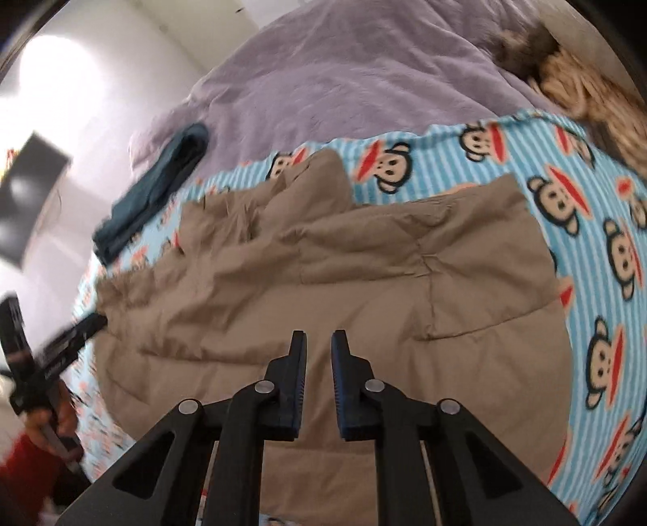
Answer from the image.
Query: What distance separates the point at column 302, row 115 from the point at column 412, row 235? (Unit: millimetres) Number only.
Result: 353
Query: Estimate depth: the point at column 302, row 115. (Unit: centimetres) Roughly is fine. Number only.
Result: 39
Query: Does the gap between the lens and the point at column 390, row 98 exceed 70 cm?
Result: Nope.
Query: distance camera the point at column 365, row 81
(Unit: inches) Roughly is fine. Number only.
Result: 14
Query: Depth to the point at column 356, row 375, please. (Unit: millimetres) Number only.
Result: 85
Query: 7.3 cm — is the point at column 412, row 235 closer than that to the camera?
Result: Nope.
